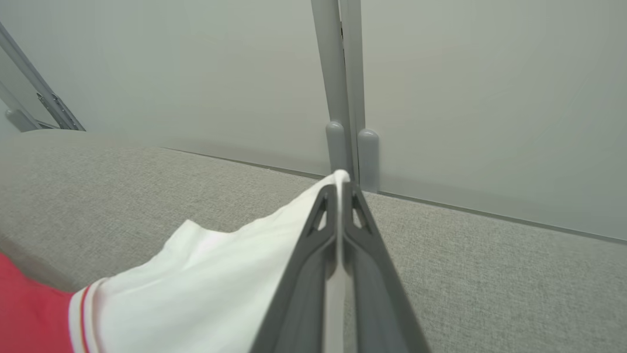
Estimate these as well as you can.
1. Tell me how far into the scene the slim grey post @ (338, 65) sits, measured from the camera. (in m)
0.451
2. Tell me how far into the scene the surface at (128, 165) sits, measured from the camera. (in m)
0.344
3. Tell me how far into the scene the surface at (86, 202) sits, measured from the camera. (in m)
0.298
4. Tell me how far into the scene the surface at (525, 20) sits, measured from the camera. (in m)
0.311
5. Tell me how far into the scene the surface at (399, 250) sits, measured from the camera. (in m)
0.221
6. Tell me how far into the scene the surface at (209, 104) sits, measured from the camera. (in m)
0.640
